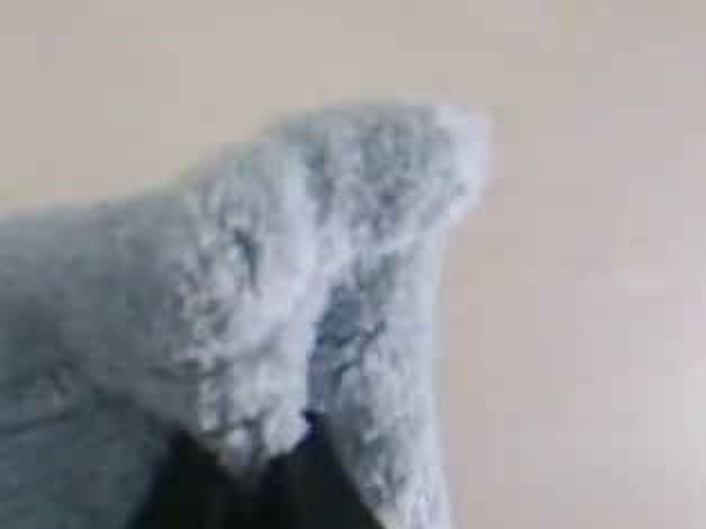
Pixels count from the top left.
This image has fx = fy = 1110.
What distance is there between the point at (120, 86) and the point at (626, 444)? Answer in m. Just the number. 0.199
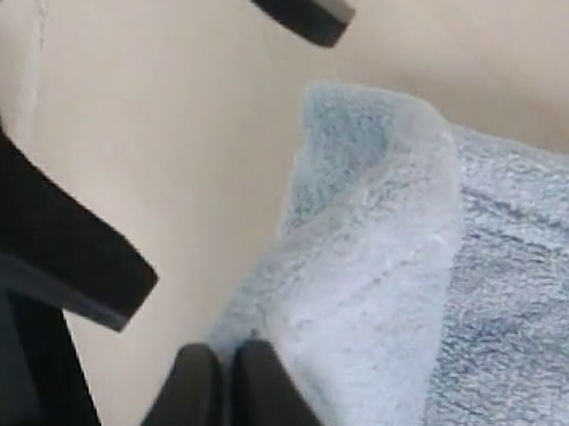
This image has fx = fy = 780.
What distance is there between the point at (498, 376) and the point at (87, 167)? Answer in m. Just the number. 0.228
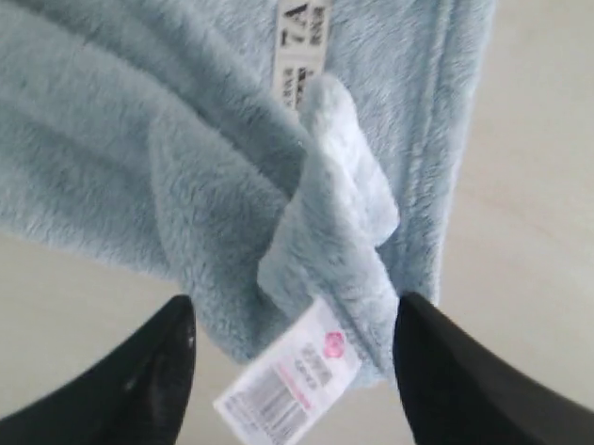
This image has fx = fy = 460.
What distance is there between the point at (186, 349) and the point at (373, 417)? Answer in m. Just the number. 0.196
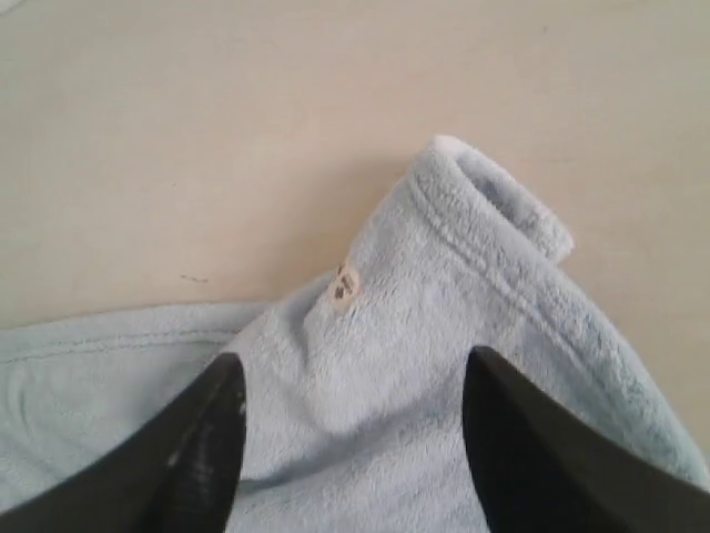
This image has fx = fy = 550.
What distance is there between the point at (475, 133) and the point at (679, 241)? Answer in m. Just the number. 0.098
